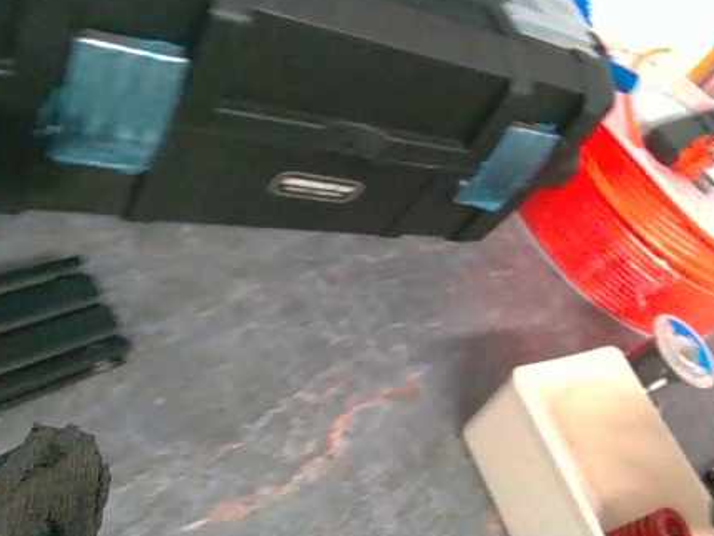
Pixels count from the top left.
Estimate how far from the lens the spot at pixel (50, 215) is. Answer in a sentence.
The distance from the camera to the spot at pixel (50, 215) is 38.2 cm.

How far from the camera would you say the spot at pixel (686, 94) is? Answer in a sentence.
From the lens, the spot at pixel (686, 94) is about 67.7 cm away.

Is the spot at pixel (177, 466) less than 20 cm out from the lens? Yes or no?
No.

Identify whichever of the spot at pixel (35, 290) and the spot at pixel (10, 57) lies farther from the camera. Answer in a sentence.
When the spot at pixel (35, 290) and the spot at pixel (10, 57) are compared by camera distance, the farther is the spot at pixel (35, 290).

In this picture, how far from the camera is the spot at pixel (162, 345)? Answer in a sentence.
Relative to the camera, the spot at pixel (162, 345) sits at a depth of 36.5 cm.

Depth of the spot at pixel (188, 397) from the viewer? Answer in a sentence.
The range from the camera to the spot at pixel (188, 397) is 35.4 cm.

